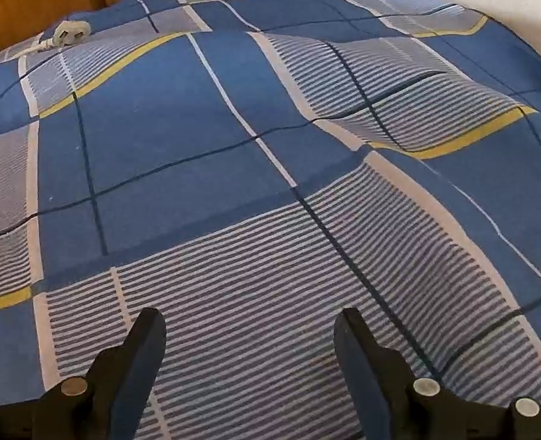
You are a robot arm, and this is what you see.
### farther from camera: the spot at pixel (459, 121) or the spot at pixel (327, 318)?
the spot at pixel (459, 121)

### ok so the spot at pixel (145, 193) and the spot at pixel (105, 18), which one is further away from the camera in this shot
the spot at pixel (105, 18)

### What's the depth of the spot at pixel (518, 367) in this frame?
0.087 m

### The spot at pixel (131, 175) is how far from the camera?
0.185 m

